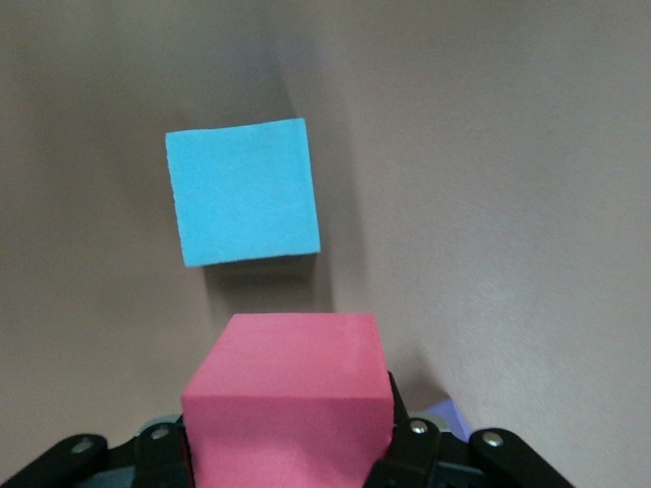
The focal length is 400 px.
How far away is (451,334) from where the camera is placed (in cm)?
23.1

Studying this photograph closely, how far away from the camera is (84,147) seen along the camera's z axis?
0.788 feet

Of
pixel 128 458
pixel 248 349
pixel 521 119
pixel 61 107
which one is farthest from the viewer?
pixel 61 107

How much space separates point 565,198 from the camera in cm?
21.6

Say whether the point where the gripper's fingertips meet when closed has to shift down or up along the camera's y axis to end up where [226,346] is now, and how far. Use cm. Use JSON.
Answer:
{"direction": "up", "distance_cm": 2.4}

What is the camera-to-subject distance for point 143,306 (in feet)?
0.814

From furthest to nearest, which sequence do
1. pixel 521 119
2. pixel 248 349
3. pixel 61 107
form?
pixel 61 107, pixel 521 119, pixel 248 349

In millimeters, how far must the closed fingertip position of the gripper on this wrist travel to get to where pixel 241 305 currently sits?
91

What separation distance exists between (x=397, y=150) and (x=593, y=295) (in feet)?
0.453

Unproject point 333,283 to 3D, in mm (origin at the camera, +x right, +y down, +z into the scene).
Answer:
(3, 22, 235)

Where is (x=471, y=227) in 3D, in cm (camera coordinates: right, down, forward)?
(8.1, -1.0, 22.3)

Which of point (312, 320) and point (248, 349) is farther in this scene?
point (312, 320)

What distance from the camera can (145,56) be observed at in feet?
0.755

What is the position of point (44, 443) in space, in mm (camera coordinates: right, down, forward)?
(-193, 135, 265)

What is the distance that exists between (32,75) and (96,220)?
0.095 metres

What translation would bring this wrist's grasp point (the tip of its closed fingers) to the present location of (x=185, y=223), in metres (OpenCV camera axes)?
(-0.051, -0.069, 0.006)

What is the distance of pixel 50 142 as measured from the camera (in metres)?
0.242

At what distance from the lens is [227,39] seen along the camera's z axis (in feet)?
0.737

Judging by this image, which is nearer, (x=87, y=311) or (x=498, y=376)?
(x=498, y=376)

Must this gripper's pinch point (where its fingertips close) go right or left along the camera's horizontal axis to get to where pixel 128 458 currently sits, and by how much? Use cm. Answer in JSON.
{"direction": "left", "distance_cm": 4.4}

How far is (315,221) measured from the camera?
0.171 meters

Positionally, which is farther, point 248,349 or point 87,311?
point 87,311

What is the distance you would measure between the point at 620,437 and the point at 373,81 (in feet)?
0.824

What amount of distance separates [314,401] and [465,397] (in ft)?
0.532

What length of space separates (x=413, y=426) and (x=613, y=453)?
198mm

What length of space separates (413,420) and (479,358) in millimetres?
132

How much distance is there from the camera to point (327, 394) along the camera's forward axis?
10.7 centimetres
